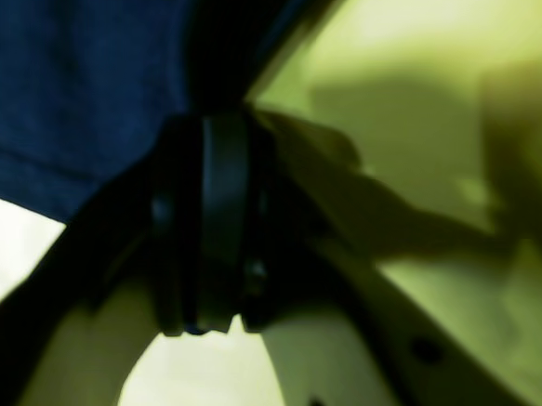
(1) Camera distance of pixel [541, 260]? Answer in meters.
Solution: It's 0.111 m away.
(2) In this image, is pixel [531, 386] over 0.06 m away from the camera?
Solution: Yep
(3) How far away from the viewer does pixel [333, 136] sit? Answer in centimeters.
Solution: Estimated at 11.9 cm.
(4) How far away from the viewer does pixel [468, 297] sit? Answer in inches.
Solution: Maybe 4.7 in.
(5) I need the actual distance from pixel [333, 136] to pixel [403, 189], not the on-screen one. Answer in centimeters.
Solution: Best guess: 2.0 cm.
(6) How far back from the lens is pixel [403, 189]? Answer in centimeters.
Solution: Roughly 11.8 cm from the viewpoint.
